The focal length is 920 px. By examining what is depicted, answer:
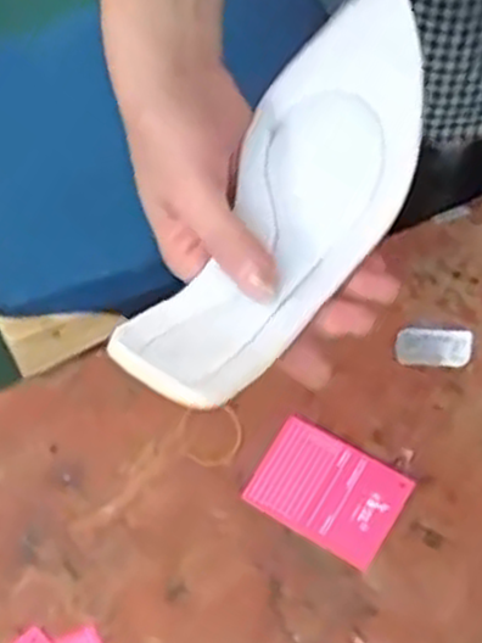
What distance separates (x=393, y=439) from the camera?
485 mm

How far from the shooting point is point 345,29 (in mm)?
431

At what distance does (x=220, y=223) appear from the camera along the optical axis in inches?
15.29

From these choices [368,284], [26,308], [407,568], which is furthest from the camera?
[26,308]

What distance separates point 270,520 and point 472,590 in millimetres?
108

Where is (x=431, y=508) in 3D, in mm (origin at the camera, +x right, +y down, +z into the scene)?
(99, 97, 470)

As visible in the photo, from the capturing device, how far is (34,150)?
0.79 meters

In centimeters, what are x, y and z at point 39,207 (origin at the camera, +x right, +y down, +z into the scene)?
(-16.4, -9.2, 76.0)

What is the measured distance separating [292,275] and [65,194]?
16.29 inches

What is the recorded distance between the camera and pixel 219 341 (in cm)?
37.6

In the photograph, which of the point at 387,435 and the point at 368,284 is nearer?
the point at 368,284

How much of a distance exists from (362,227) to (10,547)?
244 millimetres

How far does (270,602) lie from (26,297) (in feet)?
1.17

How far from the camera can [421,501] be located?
0.47 meters

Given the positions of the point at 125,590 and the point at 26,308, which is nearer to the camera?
the point at 125,590

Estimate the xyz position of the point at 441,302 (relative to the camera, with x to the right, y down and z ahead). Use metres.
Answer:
(0.111, -0.010, 0.512)

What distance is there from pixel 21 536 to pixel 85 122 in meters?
0.44

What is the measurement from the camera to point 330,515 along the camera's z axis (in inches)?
18.52

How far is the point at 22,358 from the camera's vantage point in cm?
73.1

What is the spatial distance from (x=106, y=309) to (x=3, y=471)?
25.0cm

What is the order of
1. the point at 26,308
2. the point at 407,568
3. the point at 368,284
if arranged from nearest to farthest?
the point at 368,284 < the point at 407,568 < the point at 26,308

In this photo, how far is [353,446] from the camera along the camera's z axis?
19.00 inches
